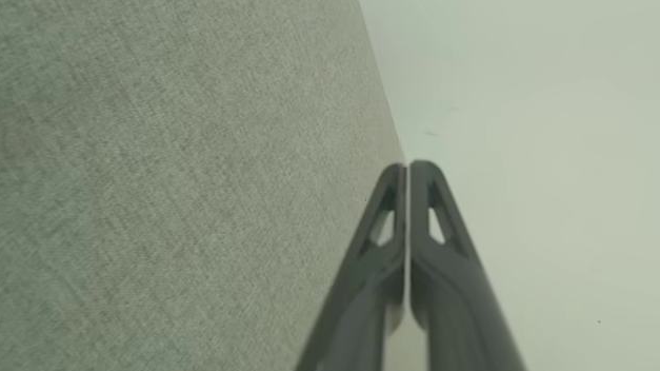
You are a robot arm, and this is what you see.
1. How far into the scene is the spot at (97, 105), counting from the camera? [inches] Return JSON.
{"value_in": 7.3}
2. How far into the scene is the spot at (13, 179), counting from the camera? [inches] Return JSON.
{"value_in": 6.3}
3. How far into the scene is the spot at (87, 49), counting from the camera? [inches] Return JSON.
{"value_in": 7.3}
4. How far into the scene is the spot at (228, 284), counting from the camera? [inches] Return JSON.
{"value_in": 9.6}
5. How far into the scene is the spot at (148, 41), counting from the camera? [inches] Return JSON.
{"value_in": 8.3}
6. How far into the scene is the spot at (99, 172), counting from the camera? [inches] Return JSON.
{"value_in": 7.3}
